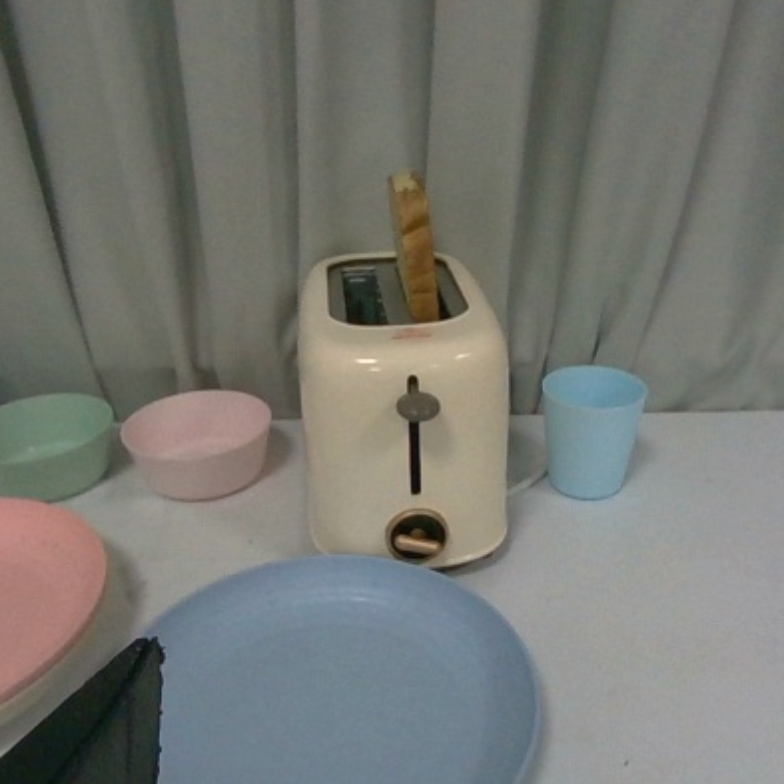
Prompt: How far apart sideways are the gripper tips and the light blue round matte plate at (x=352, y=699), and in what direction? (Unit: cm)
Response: For the light blue round matte plate: 3.0 cm left.

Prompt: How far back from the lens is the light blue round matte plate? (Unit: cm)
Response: Somewhere near 43.2 cm.

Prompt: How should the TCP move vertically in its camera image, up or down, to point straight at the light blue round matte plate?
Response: Down, toward the light blue round matte plate.

